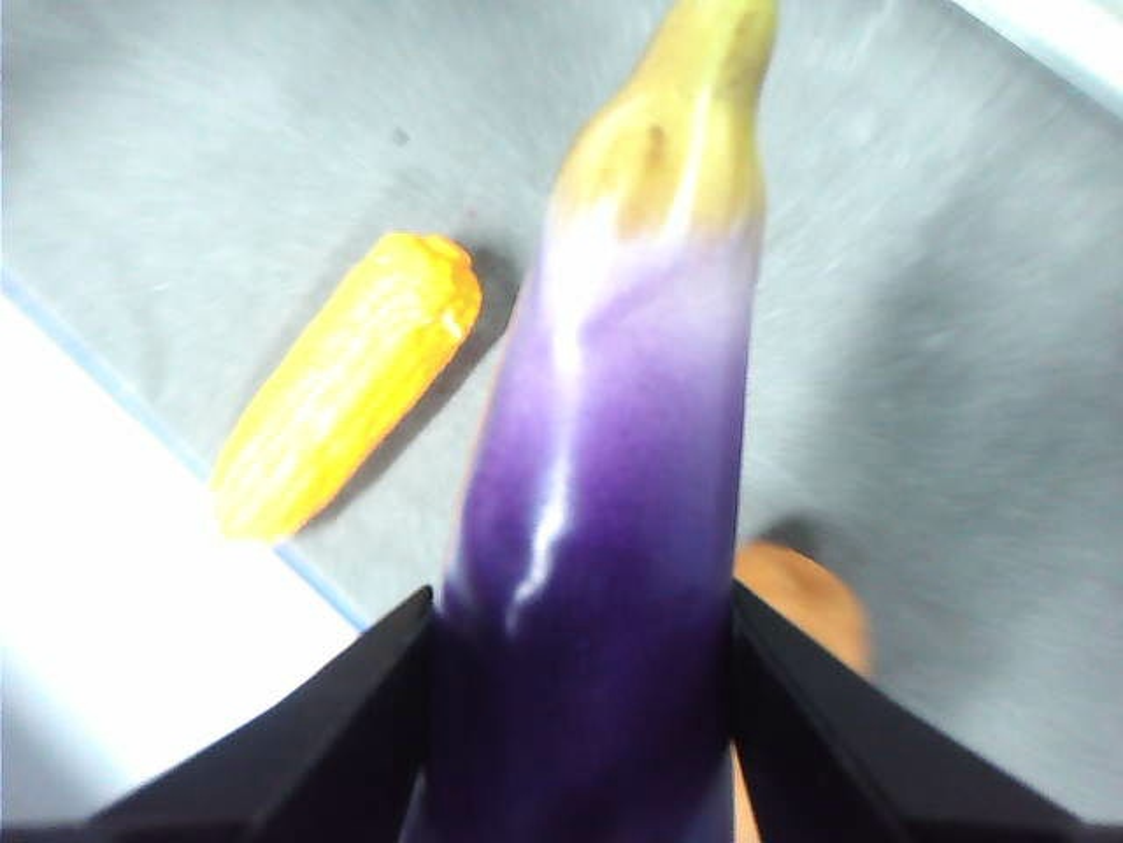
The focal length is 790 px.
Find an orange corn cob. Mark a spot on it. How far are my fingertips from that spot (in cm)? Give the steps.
Where the fingertips would meet: at (581, 609), depth ≈ 12.3 cm
Orange corn cob: at (404, 308), depth ≈ 26.2 cm
Ahead = object depth - fingertip depth = 26.2 - 12.3 = 13.9 cm
Right of the fingertips ≈ -5.8 cm
Down from the fingertips ≈ -6.6 cm
Distance = √(ahead² + right² + down²) = √(13.9² + (-5.8)² + (-6.6)²) = 16.4 cm
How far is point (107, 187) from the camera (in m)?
0.33
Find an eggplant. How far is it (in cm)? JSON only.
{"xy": [579, 729], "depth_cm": 9.1}
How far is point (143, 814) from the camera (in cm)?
6.8
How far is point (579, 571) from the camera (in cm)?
9.2
